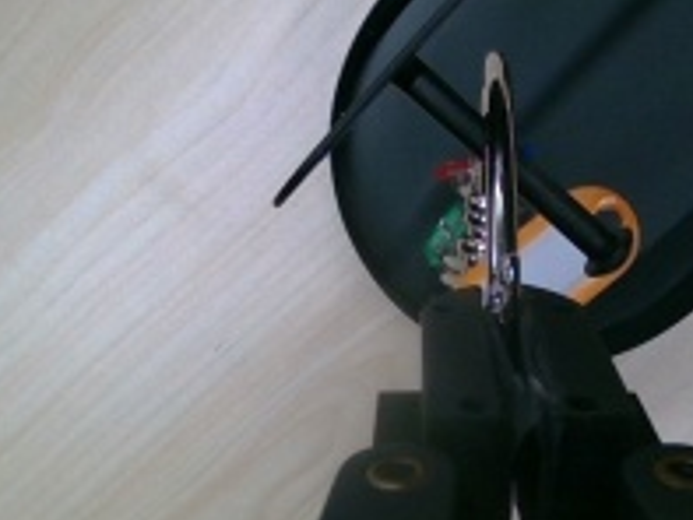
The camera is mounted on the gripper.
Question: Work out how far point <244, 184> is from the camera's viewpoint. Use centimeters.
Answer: 29.0

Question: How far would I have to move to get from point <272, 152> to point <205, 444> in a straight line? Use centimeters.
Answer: 11.8

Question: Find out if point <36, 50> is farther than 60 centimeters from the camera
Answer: No

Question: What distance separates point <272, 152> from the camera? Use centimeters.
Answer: 28.8

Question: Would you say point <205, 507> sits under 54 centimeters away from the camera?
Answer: Yes

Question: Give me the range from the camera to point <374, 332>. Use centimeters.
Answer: 29.5

